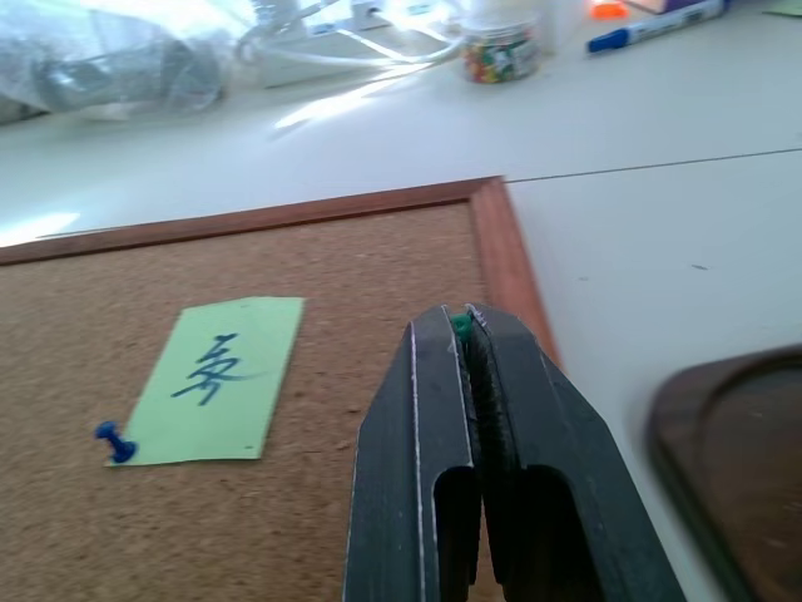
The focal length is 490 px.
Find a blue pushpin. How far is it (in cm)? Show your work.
Location: (107, 432)
Opposite edges: (98, 426), (129, 457)
Apparent size = sqrt((129 - 98)^2 + (457 - 426)^2) = 44 px
True size ≈ 1.4 cm
Distance from the camera = focal length * true size / apparent size = 490 * 1.4 / 44 = 15.6 cm
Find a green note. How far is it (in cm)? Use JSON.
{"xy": [207, 401], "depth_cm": 16.5}
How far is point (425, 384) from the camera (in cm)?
7.0
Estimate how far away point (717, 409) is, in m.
0.135
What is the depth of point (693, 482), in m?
0.123
